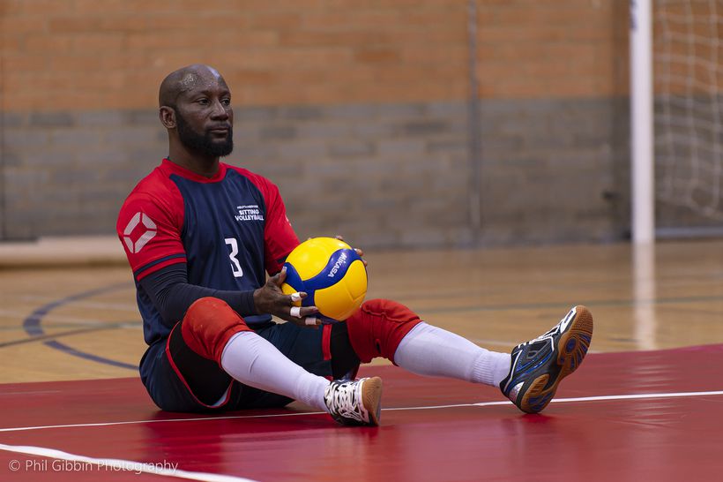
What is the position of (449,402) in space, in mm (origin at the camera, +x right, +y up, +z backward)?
(307, -566, -8687)

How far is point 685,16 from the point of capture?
1040 inches

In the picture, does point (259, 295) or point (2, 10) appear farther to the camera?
point (2, 10)

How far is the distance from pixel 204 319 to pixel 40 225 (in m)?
17.7

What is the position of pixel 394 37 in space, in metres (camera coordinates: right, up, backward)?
(0.35, 2.13, -26.05)

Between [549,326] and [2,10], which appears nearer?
[549,326]

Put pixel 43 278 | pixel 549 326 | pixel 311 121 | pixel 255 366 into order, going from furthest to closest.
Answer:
pixel 311 121
pixel 43 278
pixel 549 326
pixel 255 366

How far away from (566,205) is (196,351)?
63.0 feet

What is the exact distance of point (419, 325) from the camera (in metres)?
8.30

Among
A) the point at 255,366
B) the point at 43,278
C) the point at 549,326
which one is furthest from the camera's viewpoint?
the point at 43,278

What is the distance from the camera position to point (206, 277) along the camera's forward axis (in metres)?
8.56

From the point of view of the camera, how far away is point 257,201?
899 cm

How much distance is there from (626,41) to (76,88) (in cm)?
599

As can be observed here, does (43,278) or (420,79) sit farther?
(420,79)

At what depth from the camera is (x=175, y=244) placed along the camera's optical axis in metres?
8.29

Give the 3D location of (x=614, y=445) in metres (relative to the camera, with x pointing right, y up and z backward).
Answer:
(0.71, -0.57, -6.98)

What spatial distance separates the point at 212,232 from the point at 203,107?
1.44 feet

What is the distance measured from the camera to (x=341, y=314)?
26.1 ft

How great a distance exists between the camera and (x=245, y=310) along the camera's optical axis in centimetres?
786

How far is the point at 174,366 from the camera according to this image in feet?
26.5

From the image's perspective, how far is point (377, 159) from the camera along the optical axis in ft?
85.9

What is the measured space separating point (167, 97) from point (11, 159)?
16.5m

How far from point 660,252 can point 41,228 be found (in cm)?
625
